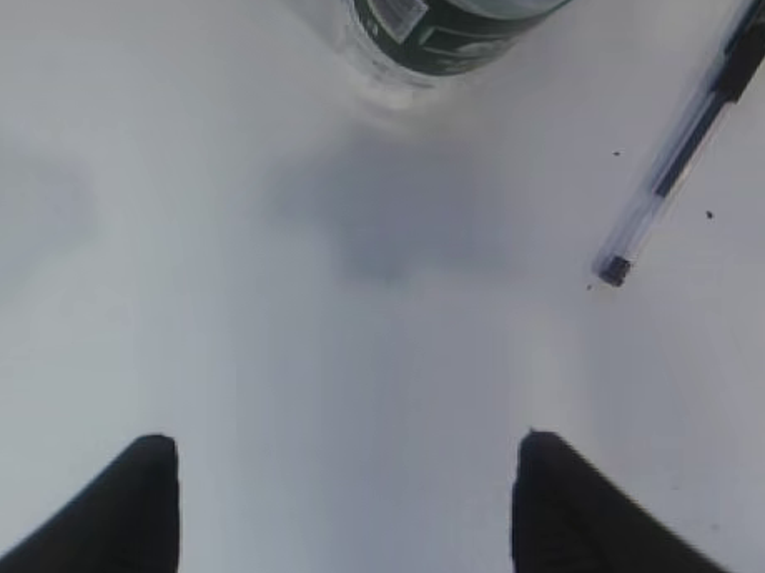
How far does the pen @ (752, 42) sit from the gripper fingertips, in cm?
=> 27.1 cm
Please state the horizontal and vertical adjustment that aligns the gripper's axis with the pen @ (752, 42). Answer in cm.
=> right: 15.3 cm / up: 4.4 cm
